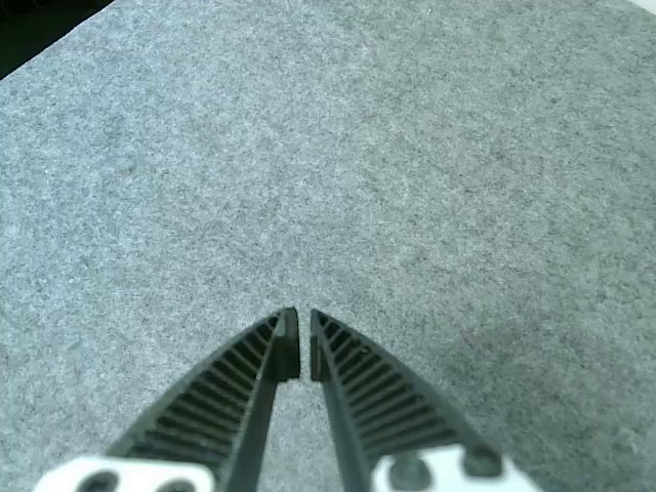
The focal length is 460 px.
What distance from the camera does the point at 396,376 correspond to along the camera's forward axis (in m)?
0.10

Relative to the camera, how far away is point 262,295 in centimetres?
28.7

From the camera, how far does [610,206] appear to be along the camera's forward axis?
1.004 ft

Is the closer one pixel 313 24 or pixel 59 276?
pixel 59 276

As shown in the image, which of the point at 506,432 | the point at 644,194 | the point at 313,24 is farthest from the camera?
the point at 313,24

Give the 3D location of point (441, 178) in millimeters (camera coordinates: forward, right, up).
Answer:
(315, 78, 46)

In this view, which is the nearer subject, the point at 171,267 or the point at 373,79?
the point at 171,267

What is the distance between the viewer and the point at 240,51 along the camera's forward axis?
353 millimetres

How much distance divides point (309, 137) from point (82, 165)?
0.16m

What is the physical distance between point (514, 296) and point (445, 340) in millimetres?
52

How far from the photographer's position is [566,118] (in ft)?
1.09

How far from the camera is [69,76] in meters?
0.34

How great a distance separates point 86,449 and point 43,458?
24 mm

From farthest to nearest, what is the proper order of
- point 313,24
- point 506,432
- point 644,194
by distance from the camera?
point 313,24 → point 644,194 → point 506,432

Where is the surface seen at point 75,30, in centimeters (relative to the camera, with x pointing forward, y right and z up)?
(36.0, -19.6, 16.9)

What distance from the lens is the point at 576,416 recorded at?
262 millimetres

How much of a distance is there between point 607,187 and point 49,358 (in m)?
0.37

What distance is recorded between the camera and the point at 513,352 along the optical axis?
0.27 metres

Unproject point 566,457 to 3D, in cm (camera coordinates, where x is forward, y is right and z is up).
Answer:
(25.4, 13.1, -11.6)

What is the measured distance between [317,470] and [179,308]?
124 millimetres

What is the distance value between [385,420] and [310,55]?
319 millimetres

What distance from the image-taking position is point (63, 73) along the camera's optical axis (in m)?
0.34

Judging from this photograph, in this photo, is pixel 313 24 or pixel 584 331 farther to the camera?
pixel 313 24
